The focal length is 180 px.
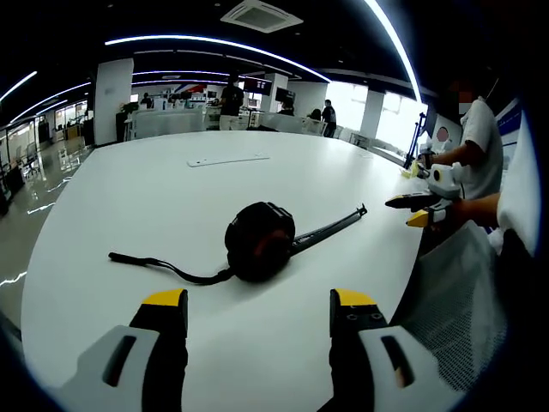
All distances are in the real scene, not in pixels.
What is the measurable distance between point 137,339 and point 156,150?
2.445ft

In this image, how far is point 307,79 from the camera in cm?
568.1

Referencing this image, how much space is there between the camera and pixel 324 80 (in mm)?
5265

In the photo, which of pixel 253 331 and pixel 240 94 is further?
pixel 240 94

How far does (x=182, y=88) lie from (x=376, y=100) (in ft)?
22.45

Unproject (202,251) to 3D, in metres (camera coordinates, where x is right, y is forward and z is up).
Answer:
(-0.092, 0.240, -0.057)

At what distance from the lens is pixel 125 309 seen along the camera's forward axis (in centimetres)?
13.5

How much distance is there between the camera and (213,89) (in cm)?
551.1

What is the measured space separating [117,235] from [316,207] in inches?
15.66

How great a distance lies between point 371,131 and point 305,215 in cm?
600.4

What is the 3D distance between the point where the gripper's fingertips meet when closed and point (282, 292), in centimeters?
10.0

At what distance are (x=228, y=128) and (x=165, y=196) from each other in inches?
114.58

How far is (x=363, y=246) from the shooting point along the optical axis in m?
0.30

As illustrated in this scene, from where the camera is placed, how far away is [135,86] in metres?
4.00

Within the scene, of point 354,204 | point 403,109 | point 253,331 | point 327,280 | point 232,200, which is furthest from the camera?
point 403,109

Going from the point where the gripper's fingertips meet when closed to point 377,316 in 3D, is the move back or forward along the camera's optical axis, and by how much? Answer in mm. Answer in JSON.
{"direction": "back", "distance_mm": 46}

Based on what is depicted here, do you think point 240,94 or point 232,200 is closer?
point 232,200

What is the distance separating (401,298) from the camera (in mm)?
201

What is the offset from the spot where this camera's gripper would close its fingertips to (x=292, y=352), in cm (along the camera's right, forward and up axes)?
(2.2, 2.5, -8.4)

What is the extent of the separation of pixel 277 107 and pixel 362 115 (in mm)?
3154

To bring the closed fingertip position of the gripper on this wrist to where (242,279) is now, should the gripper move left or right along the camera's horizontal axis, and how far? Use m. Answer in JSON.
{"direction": "left", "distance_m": 0.035}

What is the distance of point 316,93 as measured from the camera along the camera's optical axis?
225.32 inches

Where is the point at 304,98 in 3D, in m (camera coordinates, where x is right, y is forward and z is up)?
(1.483, 6.079, 4.440)

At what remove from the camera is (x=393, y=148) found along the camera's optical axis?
4.16 meters

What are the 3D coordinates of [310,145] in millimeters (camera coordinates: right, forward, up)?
(284, 1107, 425)

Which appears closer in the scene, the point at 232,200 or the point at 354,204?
the point at 232,200

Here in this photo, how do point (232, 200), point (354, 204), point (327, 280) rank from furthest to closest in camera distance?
point (354, 204) > point (232, 200) > point (327, 280)
